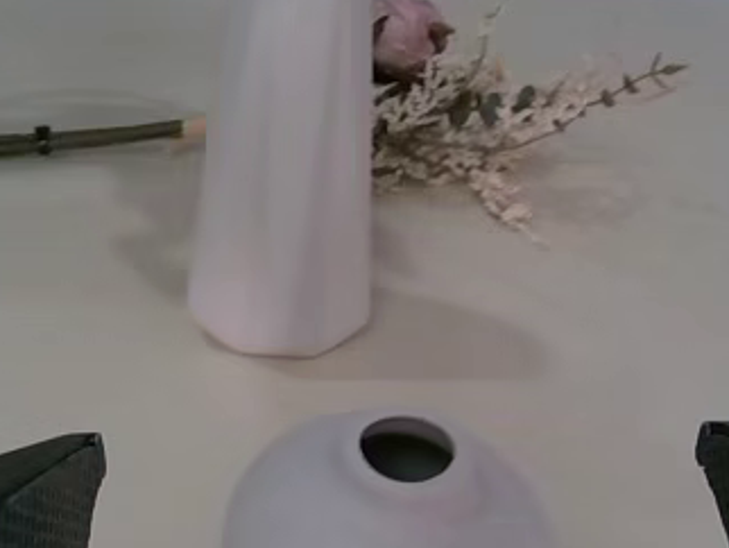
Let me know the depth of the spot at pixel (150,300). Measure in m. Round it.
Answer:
0.38 meters
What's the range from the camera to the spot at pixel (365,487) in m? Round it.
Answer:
0.17 meters
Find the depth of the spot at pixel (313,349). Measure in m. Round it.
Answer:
0.35 meters
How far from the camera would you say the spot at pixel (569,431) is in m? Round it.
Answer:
0.34 meters
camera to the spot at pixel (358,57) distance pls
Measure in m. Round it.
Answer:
0.31 meters
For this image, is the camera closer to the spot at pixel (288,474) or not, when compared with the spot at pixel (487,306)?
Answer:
yes
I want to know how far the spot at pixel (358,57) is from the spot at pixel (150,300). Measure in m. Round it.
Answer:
0.14 meters
